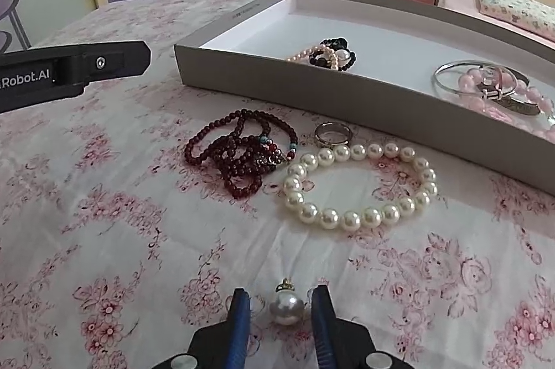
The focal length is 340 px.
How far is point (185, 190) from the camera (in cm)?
17.2
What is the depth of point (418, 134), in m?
0.179
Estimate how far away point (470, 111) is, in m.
0.151
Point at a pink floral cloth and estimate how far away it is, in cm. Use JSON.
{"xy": [95, 248], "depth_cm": 15.0}
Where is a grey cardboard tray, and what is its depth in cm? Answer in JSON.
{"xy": [415, 116], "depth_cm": 17.1}
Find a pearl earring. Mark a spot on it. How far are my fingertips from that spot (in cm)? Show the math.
Where the fingertips would meet: at (283, 306), depth ≈ 12.9 cm
Pearl earring: at (286, 308), depth ≈ 12.2 cm
Ahead = object depth - fingertip depth = 12.2 - 12.9 = -0.7 cm
Right of the fingertips ≈ 0.1 cm
Down from the fingertips ≈ -0.1 cm
Straight-line distance = √(ahead² + right² + down²) = √((-0.7)² + 0.1² + (-0.1)²) = 0.7 cm
